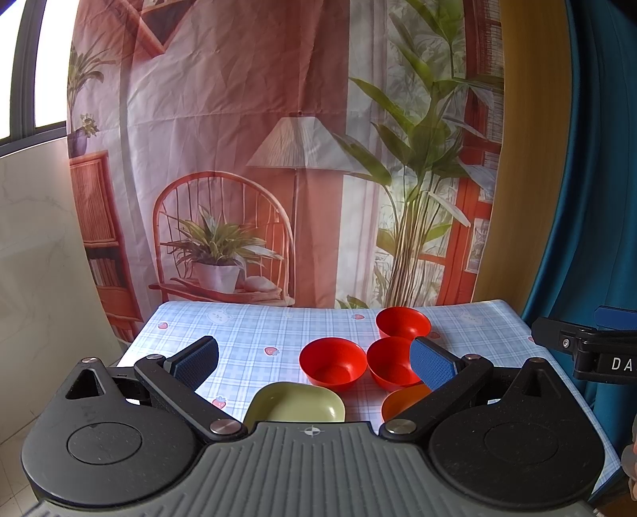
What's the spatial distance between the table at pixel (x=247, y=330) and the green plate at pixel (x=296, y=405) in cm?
about 22.3 centimeters

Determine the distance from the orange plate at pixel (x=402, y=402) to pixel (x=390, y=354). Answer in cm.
about 10.4 centimeters

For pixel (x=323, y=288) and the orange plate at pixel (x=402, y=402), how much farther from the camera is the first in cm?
about 34.7 centimeters

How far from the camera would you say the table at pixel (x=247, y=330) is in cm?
about 60.7 centimeters

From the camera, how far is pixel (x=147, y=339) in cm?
about 55.5 centimeters

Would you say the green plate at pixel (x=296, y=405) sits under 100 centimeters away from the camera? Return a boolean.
true

